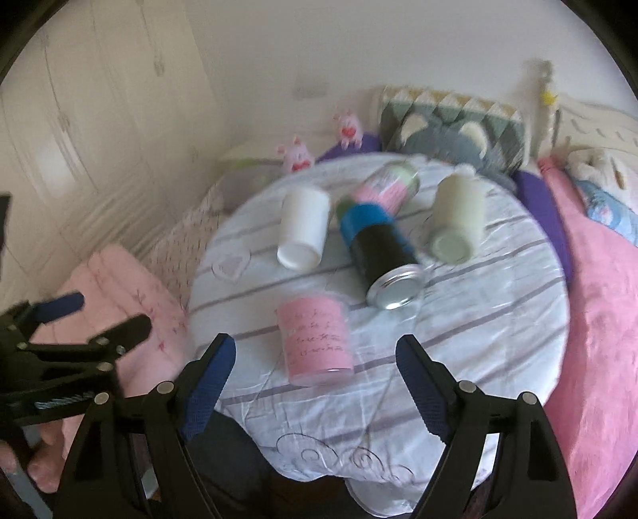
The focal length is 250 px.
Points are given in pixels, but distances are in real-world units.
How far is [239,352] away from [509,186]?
0.92 m

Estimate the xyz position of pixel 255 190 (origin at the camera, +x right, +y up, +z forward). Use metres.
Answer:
(-0.290, 0.412, 1.156)

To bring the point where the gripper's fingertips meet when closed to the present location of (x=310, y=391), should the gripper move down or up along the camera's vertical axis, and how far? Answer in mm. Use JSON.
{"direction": "down", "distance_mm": 70}

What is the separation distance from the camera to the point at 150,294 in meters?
0.72

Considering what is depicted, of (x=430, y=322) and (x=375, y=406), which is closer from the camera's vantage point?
(x=375, y=406)

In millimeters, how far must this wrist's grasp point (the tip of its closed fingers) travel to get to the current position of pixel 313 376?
72

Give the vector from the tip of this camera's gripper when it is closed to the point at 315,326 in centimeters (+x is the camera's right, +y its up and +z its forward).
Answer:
(0.0, -0.6, 6.4)

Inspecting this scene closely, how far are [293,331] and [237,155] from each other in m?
1.62

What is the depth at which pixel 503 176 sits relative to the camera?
0.65m

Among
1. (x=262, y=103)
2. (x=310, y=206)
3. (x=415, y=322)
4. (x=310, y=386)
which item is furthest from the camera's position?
(x=262, y=103)

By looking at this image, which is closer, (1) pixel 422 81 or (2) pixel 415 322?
(2) pixel 415 322

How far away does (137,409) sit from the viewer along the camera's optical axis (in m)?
0.06

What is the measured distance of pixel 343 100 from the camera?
1.16 meters

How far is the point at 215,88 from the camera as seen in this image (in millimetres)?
1493

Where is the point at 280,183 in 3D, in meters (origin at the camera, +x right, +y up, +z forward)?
(-0.068, 0.186, 0.480)

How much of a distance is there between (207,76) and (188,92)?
244mm

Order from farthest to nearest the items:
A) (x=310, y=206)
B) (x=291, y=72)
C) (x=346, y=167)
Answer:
(x=291, y=72), (x=346, y=167), (x=310, y=206)

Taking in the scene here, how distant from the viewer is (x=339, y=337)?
0.629ft

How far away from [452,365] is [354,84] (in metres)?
1.42

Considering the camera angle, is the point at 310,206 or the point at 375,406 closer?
the point at 375,406

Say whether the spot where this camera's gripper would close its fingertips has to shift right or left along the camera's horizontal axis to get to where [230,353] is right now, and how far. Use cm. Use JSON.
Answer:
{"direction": "left", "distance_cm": 4.2}

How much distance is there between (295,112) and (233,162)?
536 mm

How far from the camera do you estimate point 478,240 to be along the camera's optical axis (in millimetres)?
232

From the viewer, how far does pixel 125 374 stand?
1.645ft

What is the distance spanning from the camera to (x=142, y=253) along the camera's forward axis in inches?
62.08

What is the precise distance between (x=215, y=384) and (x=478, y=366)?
8.60 inches

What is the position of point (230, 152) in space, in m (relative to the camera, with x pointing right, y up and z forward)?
(-0.603, 0.876, 1.565)
